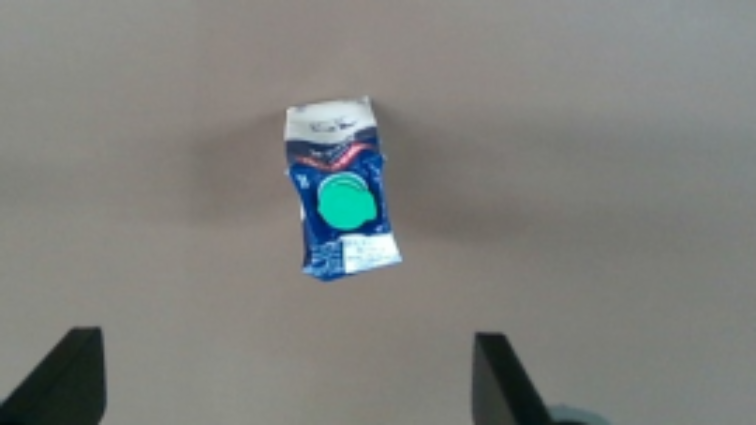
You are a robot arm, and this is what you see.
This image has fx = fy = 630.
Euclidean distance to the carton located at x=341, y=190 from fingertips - 0.217 m.
